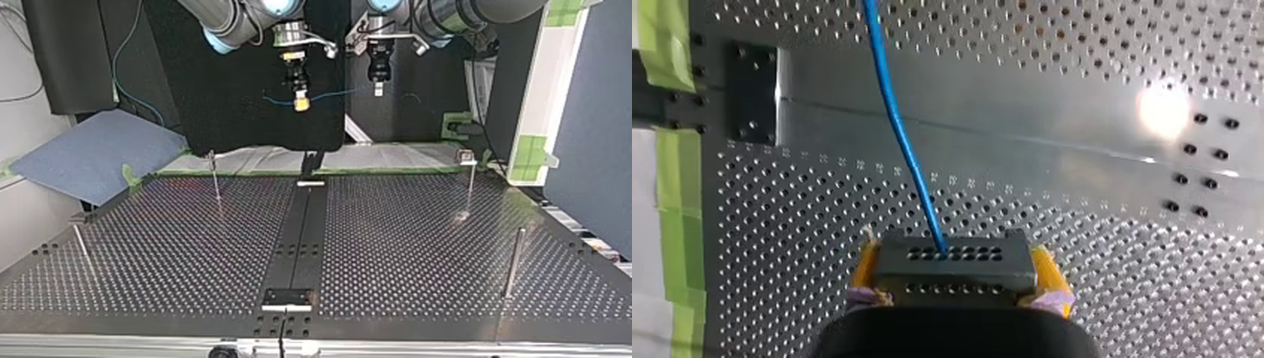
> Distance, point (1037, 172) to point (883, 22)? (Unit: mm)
211 mm
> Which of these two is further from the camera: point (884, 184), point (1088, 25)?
point (884, 184)
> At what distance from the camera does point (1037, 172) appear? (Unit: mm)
462 mm
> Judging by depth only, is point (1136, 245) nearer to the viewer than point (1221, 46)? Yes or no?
no
